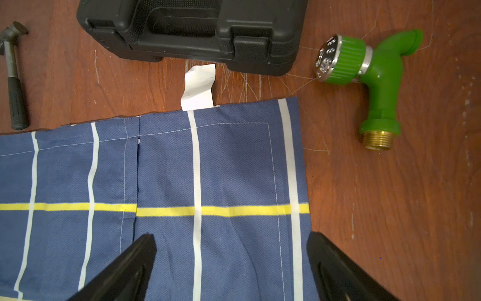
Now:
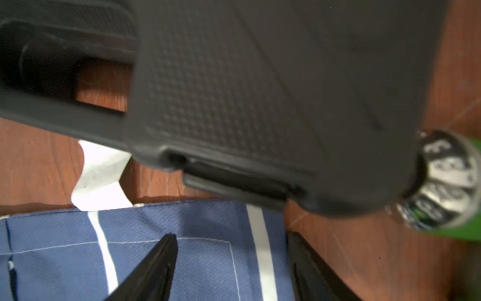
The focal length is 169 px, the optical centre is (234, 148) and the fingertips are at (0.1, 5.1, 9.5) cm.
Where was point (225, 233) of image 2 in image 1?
[266, 118]
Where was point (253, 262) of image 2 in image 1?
[281, 132]
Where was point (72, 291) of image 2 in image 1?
[170, 158]
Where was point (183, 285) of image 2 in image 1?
[240, 149]
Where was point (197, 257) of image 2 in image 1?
[248, 133]
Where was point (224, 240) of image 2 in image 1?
[264, 122]
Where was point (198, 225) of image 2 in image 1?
[250, 116]
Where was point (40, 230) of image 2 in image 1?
[157, 123]
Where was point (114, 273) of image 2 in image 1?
[199, 145]
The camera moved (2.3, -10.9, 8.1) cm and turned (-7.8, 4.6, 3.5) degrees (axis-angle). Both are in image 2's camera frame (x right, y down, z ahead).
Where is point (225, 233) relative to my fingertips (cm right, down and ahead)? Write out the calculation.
Same point in image 1: (266, 118)
Lens distortion: small
Corrected for the turn = (266, 118) rotated by (7.8, -4.6, -3.5) degrees = (250, 92)
Shift in y = 92 - 233 = -141 px
Pixels from centre = 92 - 148 = -56 px
Depth = (focal length * move down - pixels from centre * move ahead) / shift = (169 * (-10.9) - (-56) * 8.1) / (-141) = (-1842.1 - (-453.6)) / (-141) = -1388.5 / (-141) = 9.8 cm
Right of the camera ≈ -0.5 cm
Down from the camera ≈ 4.6 cm
From the fingertips = (right, down, depth) - fingertips = (-0.5, 4.6, 9.8) - (0.1, 5.1, 9.5) = (-0.6, -0.5, 0.3) cm
Is that point where the fingertips would close? maybe
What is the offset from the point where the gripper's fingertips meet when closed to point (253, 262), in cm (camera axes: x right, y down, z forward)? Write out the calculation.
Same point in image 1: (281, 132)
Lens distortion: small
Corrected for the turn = (281, 132) rotated by (7.8, -4.6, -3.5) degrees = (266, 106)
Shift in y = 106 - 262 = -156 px
Pixels from centre = 106 - 148 = -42 px
Depth = (focal length * move down - pixels from centre * move ahead) / shift = (169 * (-10.9) - (-42) * 8.1) / (-156) = (-1842.1 - (-340.2)) / (-156) = -1501.9 / (-156) = 9.6 cm
Right of the camera ≈ 1.1 cm
Down from the camera ≈ 6.0 cm
From the fingertips = (right, down, depth) - fingertips = (1.1, 6.0, 9.6) - (0.1, 5.1, 9.5) = (1.0, 0.9, 0.1) cm
Is that point where the fingertips would close? yes
